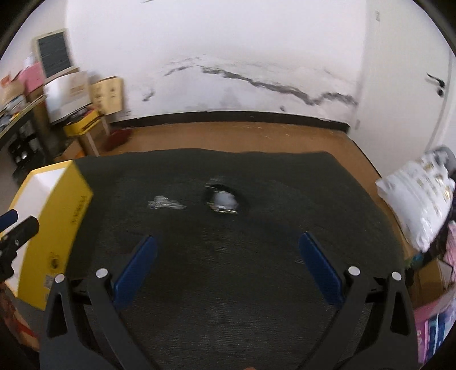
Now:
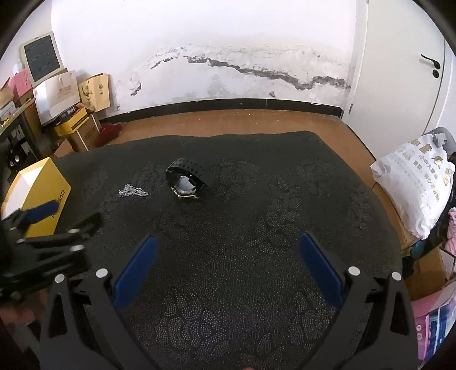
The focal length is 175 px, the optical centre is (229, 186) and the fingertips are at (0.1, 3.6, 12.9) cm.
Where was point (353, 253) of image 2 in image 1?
[358, 261]
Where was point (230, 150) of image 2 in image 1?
[258, 168]
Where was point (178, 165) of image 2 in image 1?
[215, 181]
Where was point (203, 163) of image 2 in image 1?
[236, 179]
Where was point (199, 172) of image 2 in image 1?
[232, 187]
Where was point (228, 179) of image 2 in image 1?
[256, 194]
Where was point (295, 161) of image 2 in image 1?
[311, 179]
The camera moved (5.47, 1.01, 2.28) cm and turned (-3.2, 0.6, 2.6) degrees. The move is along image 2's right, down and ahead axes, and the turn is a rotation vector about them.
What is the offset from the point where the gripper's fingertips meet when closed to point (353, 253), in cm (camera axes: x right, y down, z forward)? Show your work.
In image 1: (358, 261)
Lens distortion: too large to triangulate
Estimated depth ≈ 20.2 cm
Right of the camera ≈ 18.8 cm
Down from the camera ≈ 10.2 cm
Offset = (right, down, depth) - fingertips = (18.8, 10.2, 20.2) - (0.1, 3.6, 12.9) = (18.7, 6.6, 7.3) cm
Between the fingers? no
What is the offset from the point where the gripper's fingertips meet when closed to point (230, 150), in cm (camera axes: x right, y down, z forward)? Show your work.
In image 1: (258, 168)
Lens distortion: small
Without the rotation = (258, 168) rotated by (3.2, -0.6, -2.6) degrees = (255, 157)
Parallax in x = 255 - 230 = 25 px
Pixels from centre = 255 - 229 = 26 px
Depth = (focal length · move right - pixels from centre · move ahead) / parallax = (175 · 5.47 - 26 · 2.28) / 25 = (957.25 - 59.28) / 25 = 897.97 / 25 = 35.9 cm
Right of the camera = (x - centre x) · depth / focal length = (230 - 229) · 35.9 / 175 = 0.2 cm
Down from the camera = (y - centre y) · depth / focal length = (150 - 186) · 35.9 / 175 = -7.4 cm
Offset = (right, down, depth) - fingertips = (0.2, -7.4, 35.9) - (0.1, 3.6, 12.9) = (0.1, -11.0, 23.0) cm
Between the fingers? no
